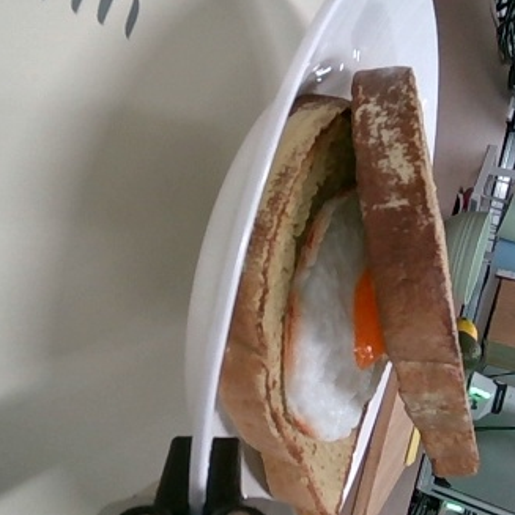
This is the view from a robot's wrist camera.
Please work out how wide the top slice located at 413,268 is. 2.0 cm
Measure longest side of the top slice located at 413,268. 12.5 cm
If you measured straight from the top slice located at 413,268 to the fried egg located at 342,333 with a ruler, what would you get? 3.3 cm
